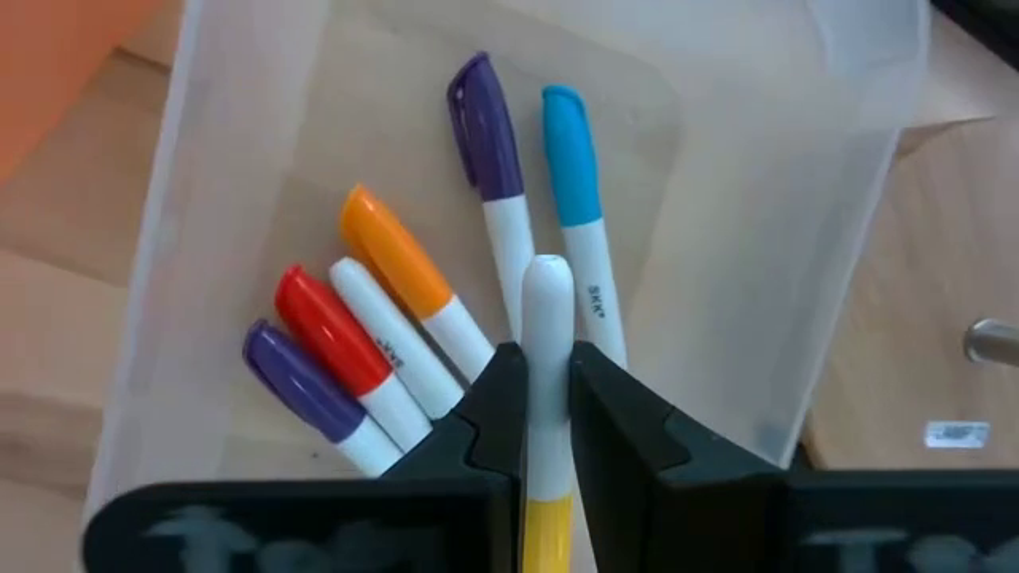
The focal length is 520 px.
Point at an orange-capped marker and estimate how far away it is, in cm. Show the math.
Position in the image: (387, 249)
Opposite edges: (399, 297), (434, 266)
Size in the image = √((434 - 399)² + (297 - 266)²) = 47 px
Physical size ≈ 1.2 cm
Depth = focal length · physical size / size in the image = 520 · 1.2 / 47 = 13.3 cm
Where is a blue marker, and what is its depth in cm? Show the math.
Position in the image: (567, 132)
Opposite edges: (562, 231), (604, 223)
Size in the image = √((604 - 562)² + (231 - 223)²) = 43 px
Physical size ≈ 1.2 cm
Depth = focal length · physical size / size in the image = 520 · 1.2 / 43 = 14.5 cm
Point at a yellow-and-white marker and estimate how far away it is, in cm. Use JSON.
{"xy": [546, 336], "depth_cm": 10.3}
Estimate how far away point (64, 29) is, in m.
0.12
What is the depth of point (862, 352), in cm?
15.6
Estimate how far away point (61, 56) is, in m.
0.12
